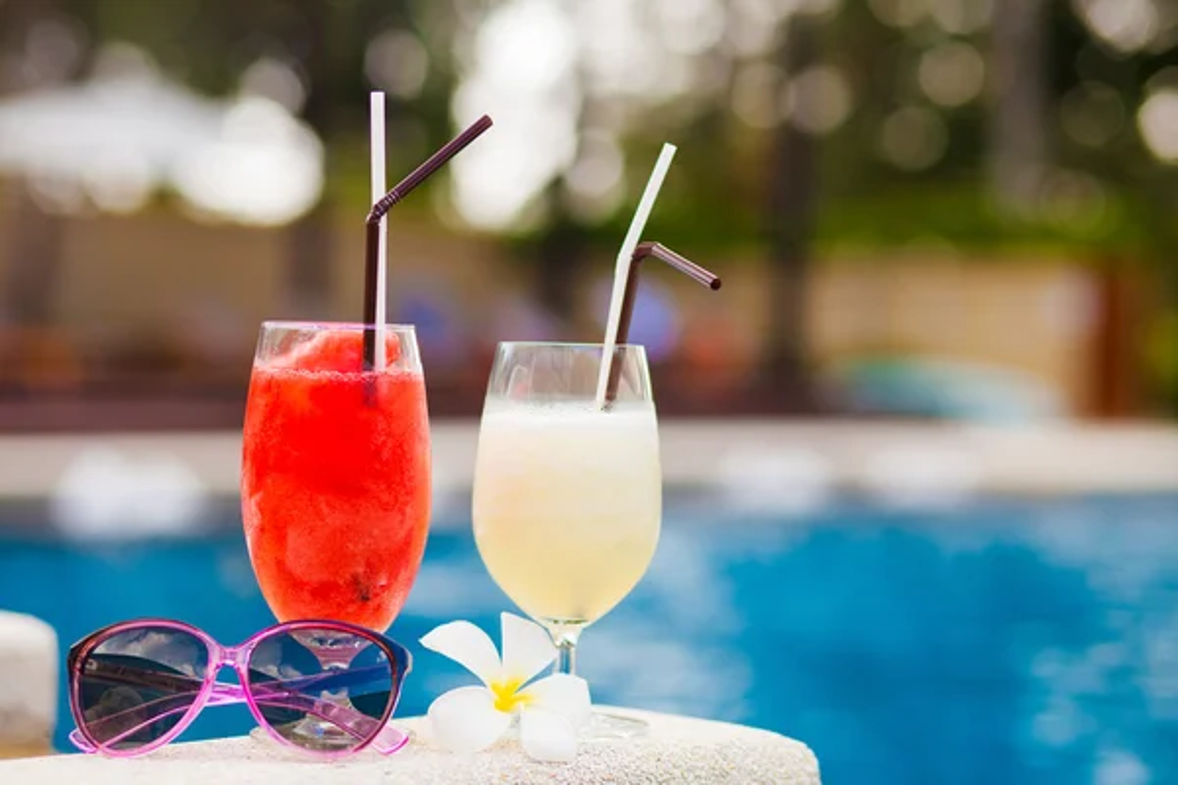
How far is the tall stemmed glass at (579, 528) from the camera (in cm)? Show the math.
Opposite edges: (567, 343), (567, 674)
Real size ≈ 14.5 cm
Size in pixels = 674 − 343 = 331 px
Focal length ≈ 3720 px
Depth = focal length × real size ÷ size in pixels = 3720 × 14.5 ÷ 331 = 163.0 cm
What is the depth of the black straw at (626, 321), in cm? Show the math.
Opposite edges: (721, 279), (606, 400)
Real size ≈ 7.2 cm
Size in pixels = √((721 − 606)² + (400 − 279)²) = 167 px
Depth = focal length × real size ÷ size in pixels = 3720 × 7.2 ÷ 167 = 160.4 cm
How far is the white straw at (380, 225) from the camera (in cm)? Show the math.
Opposite edges: (376, 91), (376, 370)
Real size ≈ 11.9 cm
Size in pixels = 370 − 91 = 279 px
Depth = focal length × real size ÷ size in pixels = 3720 × 11.9 ÷ 279 = 158.7 cm
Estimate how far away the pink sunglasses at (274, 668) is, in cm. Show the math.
Opposite edges: (68, 685), (403, 685)
Real size ≈ 13.6 cm
Size in pixels = 403 − 68 = 335 px
Depth = focal length × real size ÷ size in pixels = 3720 × 13.6 ÷ 335 = 151.0 cm
